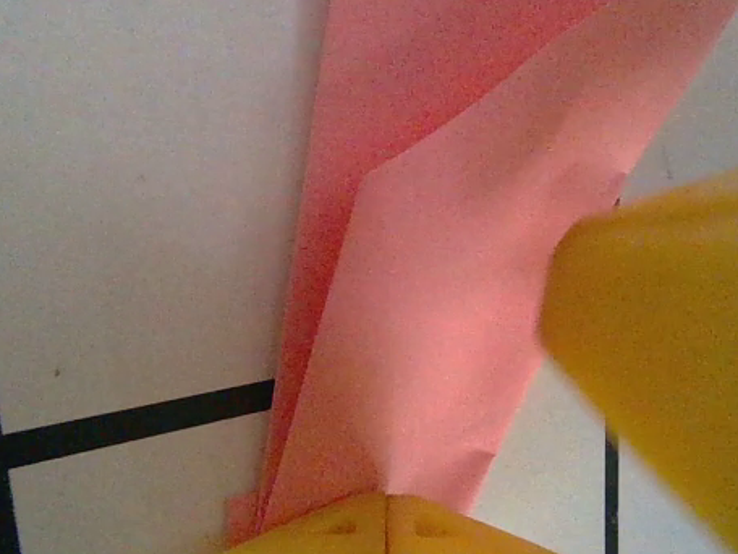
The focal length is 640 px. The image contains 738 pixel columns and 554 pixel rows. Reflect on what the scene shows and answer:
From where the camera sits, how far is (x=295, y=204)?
8.4 cm

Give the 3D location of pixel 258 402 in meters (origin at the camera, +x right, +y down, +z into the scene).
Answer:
(-0.014, 0.016, 0.083)

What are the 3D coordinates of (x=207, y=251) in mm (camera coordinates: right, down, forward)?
(-20, -3, 78)

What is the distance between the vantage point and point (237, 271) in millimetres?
81

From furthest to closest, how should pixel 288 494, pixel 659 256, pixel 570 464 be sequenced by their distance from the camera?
pixel 570 464
pixel 288 494
pixel 659 256

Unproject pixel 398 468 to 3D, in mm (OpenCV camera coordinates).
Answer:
(4, 28, 91)

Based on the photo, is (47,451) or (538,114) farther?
(538,114)

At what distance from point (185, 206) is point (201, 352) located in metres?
0.018

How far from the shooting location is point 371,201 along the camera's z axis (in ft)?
0.272

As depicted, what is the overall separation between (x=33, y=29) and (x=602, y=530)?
12.2cm

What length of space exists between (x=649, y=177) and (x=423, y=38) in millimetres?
55

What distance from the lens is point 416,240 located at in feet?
0.284

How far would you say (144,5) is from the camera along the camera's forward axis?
72 millimetres

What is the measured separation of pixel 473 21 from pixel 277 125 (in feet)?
0.114

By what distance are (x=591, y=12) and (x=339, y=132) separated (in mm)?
51

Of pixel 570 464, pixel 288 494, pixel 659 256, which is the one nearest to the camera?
pixel 659 256

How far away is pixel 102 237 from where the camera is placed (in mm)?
72

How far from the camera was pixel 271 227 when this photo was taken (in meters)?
0.082

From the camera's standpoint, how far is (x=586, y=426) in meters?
0.116

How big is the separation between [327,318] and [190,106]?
0.100 ft

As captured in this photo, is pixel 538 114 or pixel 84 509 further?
pixel 538 114

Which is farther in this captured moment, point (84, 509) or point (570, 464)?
point (570, 464)

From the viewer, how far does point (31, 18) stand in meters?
0.067
